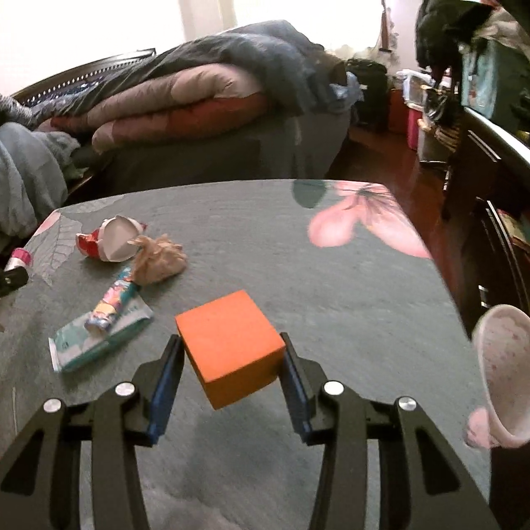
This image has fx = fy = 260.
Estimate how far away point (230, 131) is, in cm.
46.9
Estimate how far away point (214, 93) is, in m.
0.402
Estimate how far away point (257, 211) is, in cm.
28.1
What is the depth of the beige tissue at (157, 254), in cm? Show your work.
Real size ≈ 3.6 cm
Opposite edges: (156, 239), (161, 280)
Apparent size = √((161 − 156)² + (280 − 239)²) = 41 px
Distance = focal length × real size ÷ apparent size = 260 × 3.6 ÷ 41 = 22.8 cm
